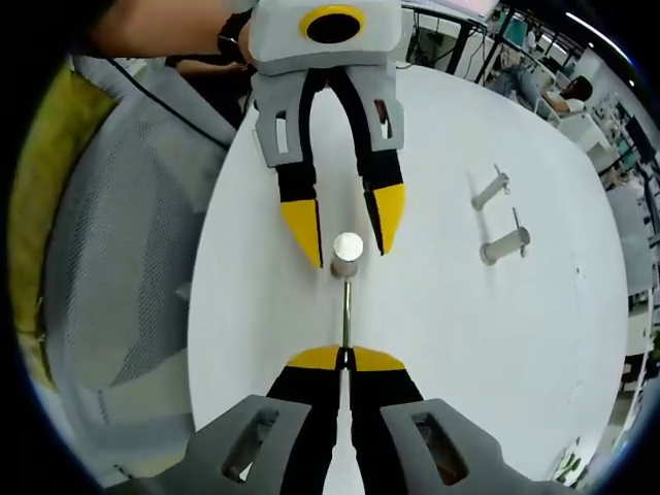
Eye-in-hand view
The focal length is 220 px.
Operator: I need to know which of pixel (377, 135) and pixel (360, 333) is farther from the camera.
Robot: Pixel (360, 333)
Operator: Say whether pixel (521, 238) is located less than 8 centimeters from the camera that shot this.
Robot: No
Operator: What's the spatial distance between pixel (220, 231) and pixel (377, 135)? Roughly is fine.
Robot: ~19 centimeters
